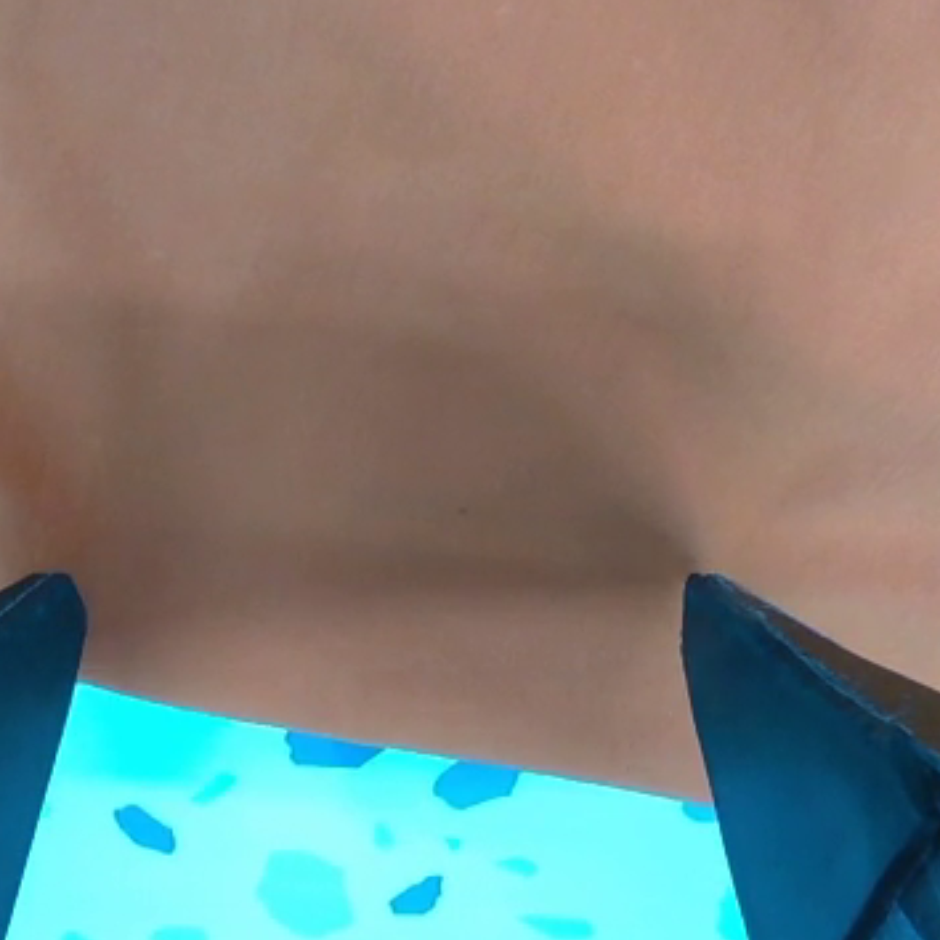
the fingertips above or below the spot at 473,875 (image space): above
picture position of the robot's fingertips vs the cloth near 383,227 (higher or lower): lower
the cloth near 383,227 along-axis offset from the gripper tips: 3.1 centimetres
